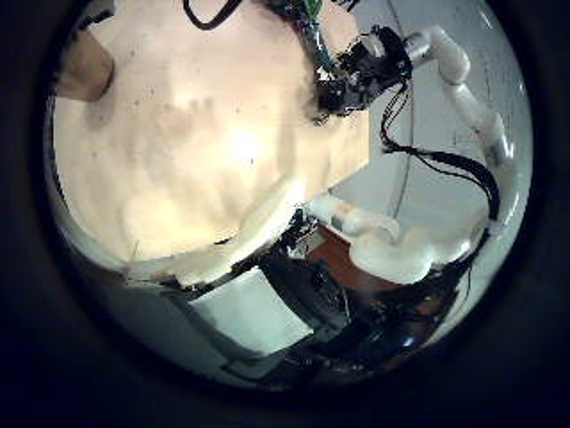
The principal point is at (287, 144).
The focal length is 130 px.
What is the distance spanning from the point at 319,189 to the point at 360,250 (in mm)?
235

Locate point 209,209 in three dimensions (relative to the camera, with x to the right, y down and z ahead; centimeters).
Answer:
(-17.0, 14.2, 25.1)

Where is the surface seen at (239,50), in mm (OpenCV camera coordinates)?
(-102, -202, 244)

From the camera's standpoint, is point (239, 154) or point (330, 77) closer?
point (239, 154)

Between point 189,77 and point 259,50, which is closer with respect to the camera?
point 189,77

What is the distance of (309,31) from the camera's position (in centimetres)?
30.7

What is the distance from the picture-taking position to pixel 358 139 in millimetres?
555

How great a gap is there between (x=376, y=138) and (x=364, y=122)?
21.10 inches

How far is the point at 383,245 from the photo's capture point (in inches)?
8.16

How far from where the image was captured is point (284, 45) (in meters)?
0.299

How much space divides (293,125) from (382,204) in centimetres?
121.7

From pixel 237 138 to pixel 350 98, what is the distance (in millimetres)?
261

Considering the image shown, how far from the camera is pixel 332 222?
1.280ft

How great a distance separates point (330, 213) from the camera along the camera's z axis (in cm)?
40.3

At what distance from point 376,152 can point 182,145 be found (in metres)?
1.215

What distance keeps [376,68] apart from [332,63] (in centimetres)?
14.7

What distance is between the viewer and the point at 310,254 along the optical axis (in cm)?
127.3

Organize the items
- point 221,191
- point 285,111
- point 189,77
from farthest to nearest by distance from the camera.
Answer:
point 285,111
point 221,191
point 189,77

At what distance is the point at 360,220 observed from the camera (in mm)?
317

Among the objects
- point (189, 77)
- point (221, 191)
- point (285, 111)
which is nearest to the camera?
point (189, 77)

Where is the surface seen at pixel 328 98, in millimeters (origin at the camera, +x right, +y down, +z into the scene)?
(104, -114, 319)

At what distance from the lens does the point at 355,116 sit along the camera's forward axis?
51.5cm

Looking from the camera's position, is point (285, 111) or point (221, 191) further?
point (285, 111)
